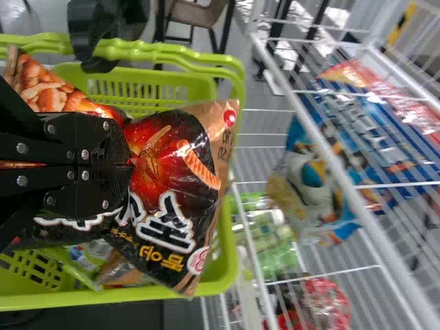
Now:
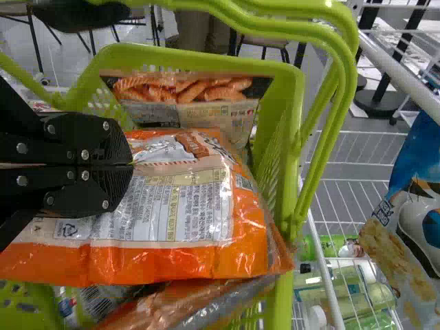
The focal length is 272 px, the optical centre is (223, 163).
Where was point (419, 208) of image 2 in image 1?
[298, 162]
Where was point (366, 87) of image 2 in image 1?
[285, 68]
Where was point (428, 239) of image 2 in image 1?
[302, 181]
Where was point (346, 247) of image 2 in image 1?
[262, 201]
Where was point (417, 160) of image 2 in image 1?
[299, 130]
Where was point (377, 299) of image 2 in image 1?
[282, 235]
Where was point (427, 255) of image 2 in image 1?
[301, 191]
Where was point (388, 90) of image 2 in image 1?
[302, 71]
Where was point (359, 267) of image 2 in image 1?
[270, 213]
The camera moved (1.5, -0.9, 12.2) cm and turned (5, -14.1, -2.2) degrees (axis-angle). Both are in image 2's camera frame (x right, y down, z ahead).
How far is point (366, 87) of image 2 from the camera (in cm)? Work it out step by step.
Same point in image 1: (285, 68)
Lens distortion: small
Corrected for the turn = (285, 68) rotated by (-5, 14.1, 2.2) degrees = (362, 90)
Shift in x = 362 − 366 = -4 px, too small to triangulate
Estimated depth ≈ 220.1 cm
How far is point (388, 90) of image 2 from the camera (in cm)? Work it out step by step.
Same point in image 1: (302, 71)
Lens distortion: small
Corrected for the turn = (302, 71) rotated by (-5, 14.1, 2.2) degrees = (382, 93)
Shift in x = 382 − 388 = -6 px, too small to triangulate
Estimated depth ≈ 224.4 cm
